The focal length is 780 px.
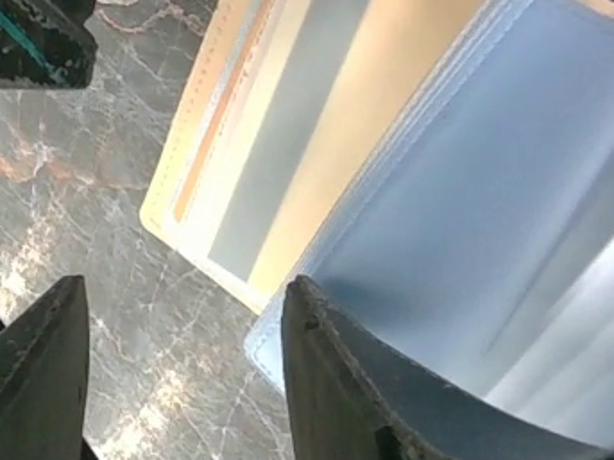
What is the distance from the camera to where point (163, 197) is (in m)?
0.217

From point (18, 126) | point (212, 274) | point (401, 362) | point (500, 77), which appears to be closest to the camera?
point (401, 362)

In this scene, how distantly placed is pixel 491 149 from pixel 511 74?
0.59 inches

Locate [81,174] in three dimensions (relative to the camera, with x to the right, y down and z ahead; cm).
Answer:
(-7.1, -1.8, 23.7)

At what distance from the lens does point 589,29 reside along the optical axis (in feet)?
0.509

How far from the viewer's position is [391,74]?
174mm

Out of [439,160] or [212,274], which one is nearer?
[439,160]

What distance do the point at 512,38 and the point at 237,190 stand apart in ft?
0.257

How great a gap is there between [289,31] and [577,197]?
7.5 cm

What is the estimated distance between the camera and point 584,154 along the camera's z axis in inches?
6.16

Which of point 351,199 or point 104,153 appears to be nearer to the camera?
point 351,199

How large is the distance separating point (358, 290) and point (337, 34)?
0.059 meters

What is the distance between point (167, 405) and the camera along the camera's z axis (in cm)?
23.2

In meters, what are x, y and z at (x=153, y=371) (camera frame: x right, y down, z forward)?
(-0.047, 0.043, 0.233)

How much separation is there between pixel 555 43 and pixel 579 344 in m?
0.059

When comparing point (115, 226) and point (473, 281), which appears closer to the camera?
point (473, 281)

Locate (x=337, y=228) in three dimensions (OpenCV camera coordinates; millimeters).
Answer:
(6, -1, 176)

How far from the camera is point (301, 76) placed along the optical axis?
18.6 centimetres

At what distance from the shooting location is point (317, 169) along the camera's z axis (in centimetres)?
18.8

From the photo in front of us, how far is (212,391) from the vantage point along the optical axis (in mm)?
222

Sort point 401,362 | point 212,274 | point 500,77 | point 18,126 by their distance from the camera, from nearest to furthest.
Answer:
1. point 401,362
2. point 500,77
3. point 212,274
4. point 18,126

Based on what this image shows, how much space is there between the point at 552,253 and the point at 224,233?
3.32 inches

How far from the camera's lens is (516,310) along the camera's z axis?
0.544 ft
